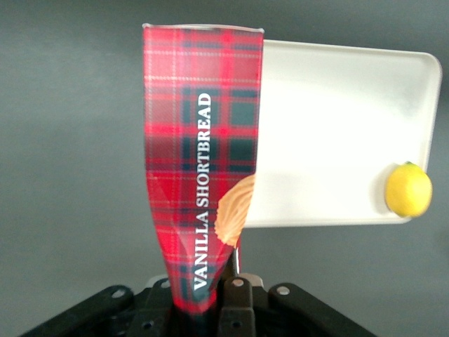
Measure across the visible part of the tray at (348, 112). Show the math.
Physical size ~ 27.2 cm
Opposite edges: (336, 224), (354, 48)
Apparent size = sqrt((354 - 336)**2 + (224 - 48)**2) = 177 px
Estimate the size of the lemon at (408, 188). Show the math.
Physical size ~ 8.4 cm
Opposite edges: (408, 162), (408, 215)
Apparent size = 215 - 162 = 53 px
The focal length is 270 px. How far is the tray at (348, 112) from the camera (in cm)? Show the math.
Depth = focal length * physical size / apparent size = 270 * 27.2 / 177 = 41.5 cm
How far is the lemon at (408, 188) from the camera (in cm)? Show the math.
Depth = focal length * physical size / apparent size = 270 * 8.4 / 53 = 42.8 cm
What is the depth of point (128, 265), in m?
0.413
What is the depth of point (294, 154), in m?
0.415
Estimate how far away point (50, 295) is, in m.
0.404
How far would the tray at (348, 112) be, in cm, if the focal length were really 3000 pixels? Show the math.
Depth = focal length * physical size / apparent size = 3000 * 27.2 / 177 = 461.0 cm
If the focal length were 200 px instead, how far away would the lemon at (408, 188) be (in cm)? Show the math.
Depth = focal length * physical size / apparent size = 200 * 8.4 / 53 = 31.7 cm
